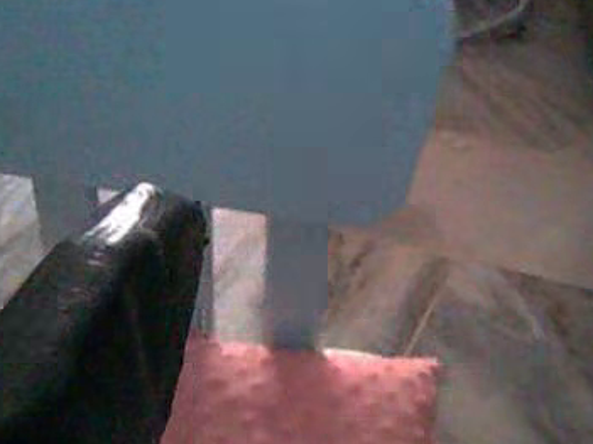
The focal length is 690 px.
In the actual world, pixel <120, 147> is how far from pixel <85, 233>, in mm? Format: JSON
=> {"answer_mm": 421}
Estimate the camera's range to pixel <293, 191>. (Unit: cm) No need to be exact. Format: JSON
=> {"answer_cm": 48}
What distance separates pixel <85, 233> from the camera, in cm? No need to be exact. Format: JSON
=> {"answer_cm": 8}
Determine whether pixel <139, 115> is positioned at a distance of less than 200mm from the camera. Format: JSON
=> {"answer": false}
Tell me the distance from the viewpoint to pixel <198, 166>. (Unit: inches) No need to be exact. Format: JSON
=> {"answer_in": 19}
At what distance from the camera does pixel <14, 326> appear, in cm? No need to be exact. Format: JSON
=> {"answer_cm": 7}
